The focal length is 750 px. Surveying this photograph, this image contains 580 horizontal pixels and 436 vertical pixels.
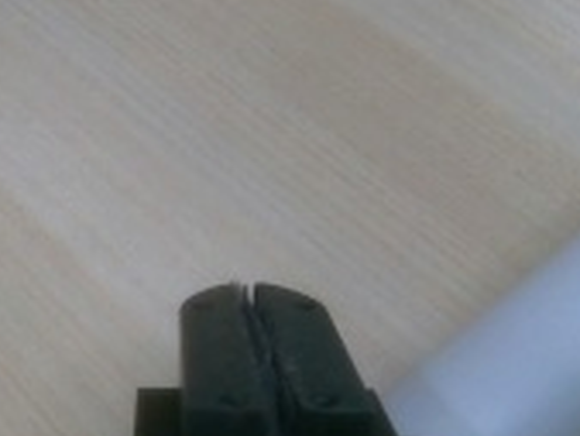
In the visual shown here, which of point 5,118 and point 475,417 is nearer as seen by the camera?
point 475,417

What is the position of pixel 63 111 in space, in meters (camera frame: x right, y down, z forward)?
(-0.047, -0.022, 0.153)

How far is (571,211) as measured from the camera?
0.150 m

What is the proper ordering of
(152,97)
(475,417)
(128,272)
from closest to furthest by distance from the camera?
(475,417) → (128,272) → (152,97)

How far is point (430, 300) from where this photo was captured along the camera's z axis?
5.44 inches

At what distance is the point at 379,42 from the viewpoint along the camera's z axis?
16.7 cm

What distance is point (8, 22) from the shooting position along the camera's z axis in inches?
6.42

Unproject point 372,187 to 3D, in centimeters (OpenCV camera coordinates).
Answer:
(1.5, -0.6, 14.9)

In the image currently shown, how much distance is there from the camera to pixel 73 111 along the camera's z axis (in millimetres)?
153

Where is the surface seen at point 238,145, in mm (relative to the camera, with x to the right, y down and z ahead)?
(-11, -14, 151)

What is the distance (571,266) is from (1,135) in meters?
0.111

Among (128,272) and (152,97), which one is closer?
(128,272)

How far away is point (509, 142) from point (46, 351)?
9.8 centimetres

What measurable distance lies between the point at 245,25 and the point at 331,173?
0.135ft

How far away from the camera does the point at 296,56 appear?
16.4 centimetres

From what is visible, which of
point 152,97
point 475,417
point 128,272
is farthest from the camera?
point 152,97

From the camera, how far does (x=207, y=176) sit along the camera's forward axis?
147mm

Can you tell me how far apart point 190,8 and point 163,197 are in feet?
0.159

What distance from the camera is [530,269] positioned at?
143mm

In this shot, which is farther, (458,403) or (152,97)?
(152,97)

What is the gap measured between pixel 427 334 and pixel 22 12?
0.365 feet

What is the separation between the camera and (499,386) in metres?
0.101

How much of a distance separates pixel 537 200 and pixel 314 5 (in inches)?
2.50
